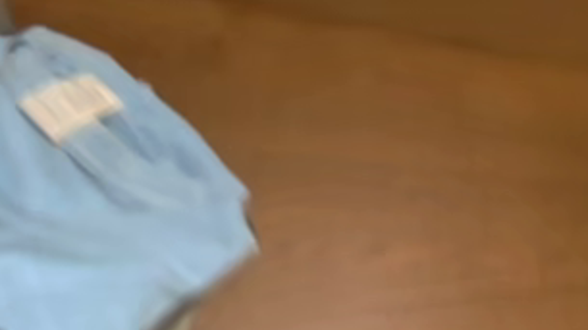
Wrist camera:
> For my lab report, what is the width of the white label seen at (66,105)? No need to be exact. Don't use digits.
Twenty-eight millimetres
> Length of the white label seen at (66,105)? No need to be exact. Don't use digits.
Forty-two millimetres
